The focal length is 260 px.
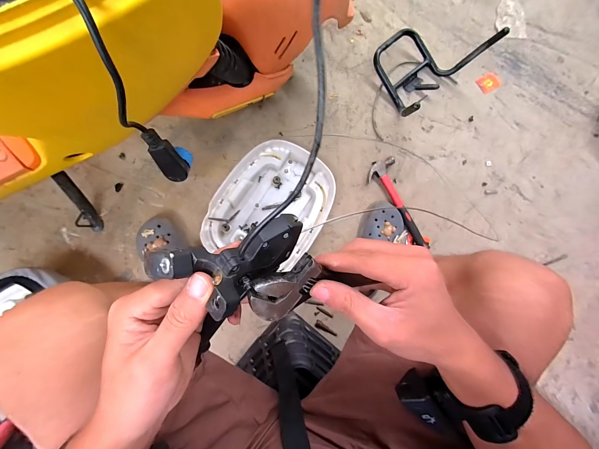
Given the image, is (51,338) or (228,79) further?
(228,79)

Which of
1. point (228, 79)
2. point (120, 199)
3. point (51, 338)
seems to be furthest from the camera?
point (120, 199)

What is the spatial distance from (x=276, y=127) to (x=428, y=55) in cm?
50.5

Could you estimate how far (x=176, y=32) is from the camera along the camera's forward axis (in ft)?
0.857

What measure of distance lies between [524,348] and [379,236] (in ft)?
1.350

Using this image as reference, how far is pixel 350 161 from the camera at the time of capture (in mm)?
754

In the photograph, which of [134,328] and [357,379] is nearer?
[134,328]

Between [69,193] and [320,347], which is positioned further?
[69,193]

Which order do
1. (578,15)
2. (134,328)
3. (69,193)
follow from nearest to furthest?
1. (134,328)
2. (69,193)
3. (578,15)

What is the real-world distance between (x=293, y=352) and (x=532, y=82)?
1.086 m

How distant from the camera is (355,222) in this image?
73.4cm

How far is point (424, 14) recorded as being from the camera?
82.0 centimetres

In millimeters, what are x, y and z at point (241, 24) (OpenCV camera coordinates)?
(-90, -309, 406)

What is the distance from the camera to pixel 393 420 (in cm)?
29.8

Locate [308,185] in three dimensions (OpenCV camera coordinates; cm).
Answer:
(2.3, -10.4, 70.9)

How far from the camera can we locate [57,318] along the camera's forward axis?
0.231 meters

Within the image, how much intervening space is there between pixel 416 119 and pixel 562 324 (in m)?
0.675

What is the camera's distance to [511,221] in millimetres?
782

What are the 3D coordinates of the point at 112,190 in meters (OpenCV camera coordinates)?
(-0.478, -0.088, 0.672)

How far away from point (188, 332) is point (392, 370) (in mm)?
267

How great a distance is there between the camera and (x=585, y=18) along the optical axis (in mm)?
902

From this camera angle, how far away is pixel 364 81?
78.1cm

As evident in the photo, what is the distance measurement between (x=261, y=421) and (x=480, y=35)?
3.908ft
